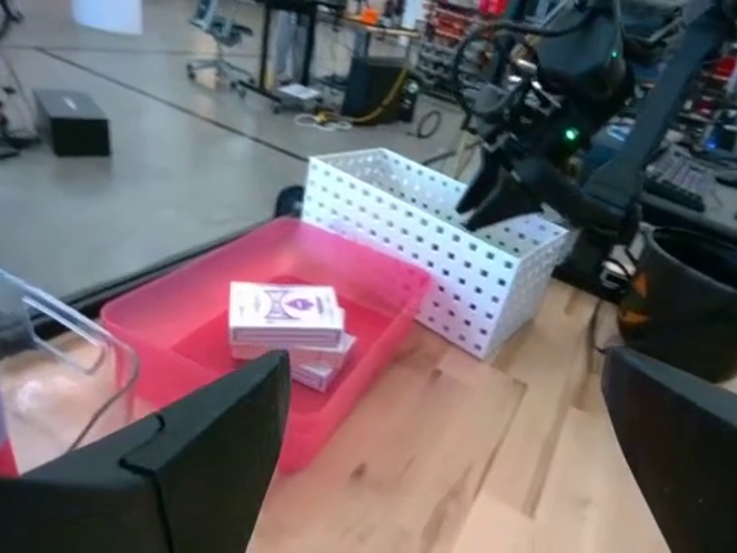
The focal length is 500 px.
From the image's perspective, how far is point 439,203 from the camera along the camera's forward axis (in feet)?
2.145

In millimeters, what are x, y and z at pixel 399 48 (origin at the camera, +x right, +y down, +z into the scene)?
(323, -2273, 4955)

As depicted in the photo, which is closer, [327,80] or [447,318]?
[447,318]

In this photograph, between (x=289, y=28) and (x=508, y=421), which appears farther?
(x=289, y=28)

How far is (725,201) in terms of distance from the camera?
113.8 cm

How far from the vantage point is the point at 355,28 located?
482.9 centimetres

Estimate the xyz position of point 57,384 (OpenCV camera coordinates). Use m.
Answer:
(-0.234, 0.082, 0.391)

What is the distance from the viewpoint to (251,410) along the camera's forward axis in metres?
0.085

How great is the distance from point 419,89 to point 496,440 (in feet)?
16.107

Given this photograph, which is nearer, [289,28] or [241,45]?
[289,28]

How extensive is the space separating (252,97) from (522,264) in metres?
4.934

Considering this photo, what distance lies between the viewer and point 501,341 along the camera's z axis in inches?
21.63

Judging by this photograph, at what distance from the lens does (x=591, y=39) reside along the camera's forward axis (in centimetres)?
39.4

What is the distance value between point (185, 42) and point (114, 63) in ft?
3.054

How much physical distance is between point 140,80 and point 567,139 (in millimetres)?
4958

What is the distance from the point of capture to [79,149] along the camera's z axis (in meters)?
2.911

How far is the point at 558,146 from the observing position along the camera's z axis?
0.469 m
